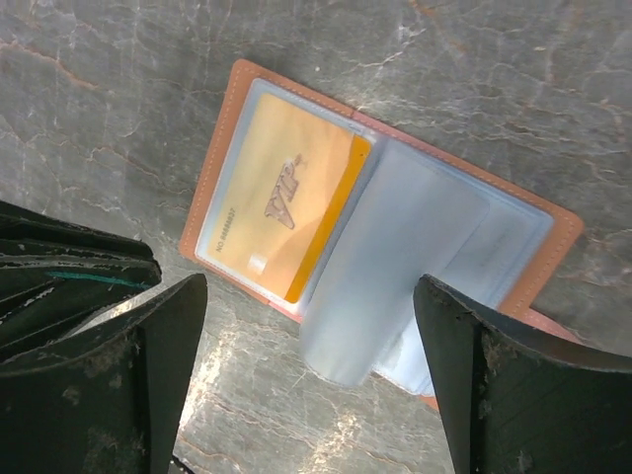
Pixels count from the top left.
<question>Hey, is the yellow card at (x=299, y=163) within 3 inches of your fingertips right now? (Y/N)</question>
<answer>Y</answer>
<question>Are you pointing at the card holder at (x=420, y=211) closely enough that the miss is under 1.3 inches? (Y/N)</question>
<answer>N</answer>
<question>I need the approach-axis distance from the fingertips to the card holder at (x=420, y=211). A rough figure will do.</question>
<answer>I'd say 1 inch.</answer>
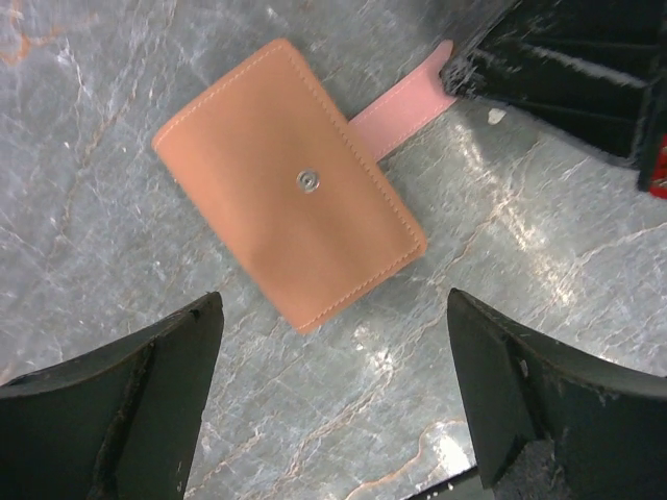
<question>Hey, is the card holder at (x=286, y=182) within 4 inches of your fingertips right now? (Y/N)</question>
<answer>Y</answer>
